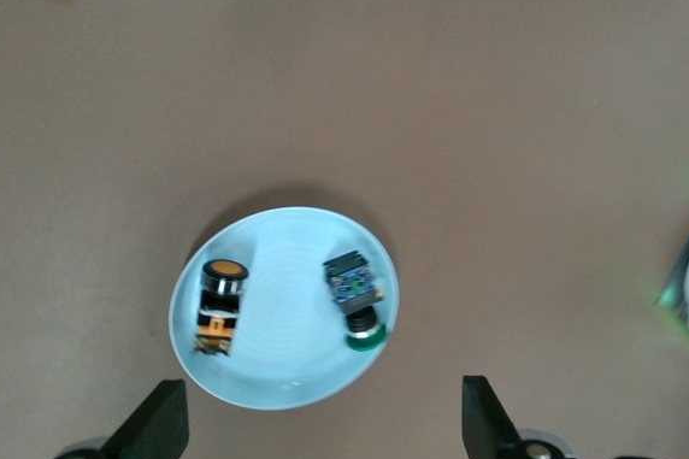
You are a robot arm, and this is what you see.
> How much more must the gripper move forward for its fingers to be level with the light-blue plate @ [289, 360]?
approximately 24.0 cm
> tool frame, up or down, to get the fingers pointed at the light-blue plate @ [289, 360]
down
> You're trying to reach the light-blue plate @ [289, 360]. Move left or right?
left
